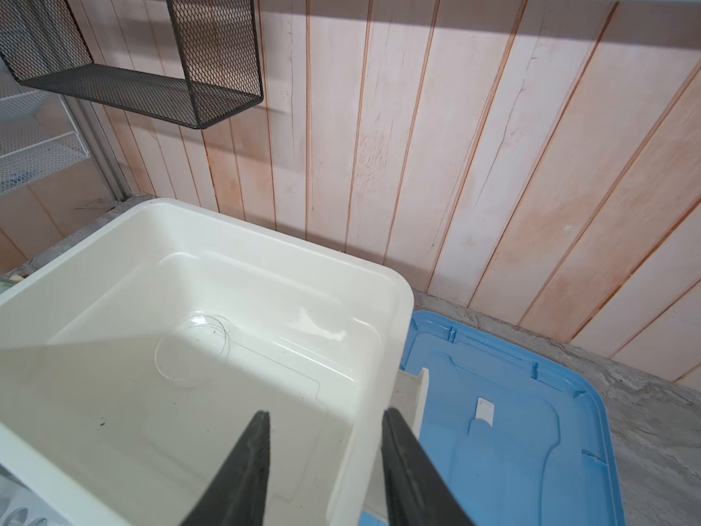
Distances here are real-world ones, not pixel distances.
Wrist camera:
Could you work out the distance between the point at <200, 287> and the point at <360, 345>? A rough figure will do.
approx 24 cm
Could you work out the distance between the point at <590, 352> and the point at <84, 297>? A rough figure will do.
approx 64 cm
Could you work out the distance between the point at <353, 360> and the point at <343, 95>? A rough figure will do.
approx 31 cm
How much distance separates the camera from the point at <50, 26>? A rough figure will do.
The depth is 37 cm.
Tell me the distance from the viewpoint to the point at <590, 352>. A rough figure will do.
Somewhere near 45 cm.
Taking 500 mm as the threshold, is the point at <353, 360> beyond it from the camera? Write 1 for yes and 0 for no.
0
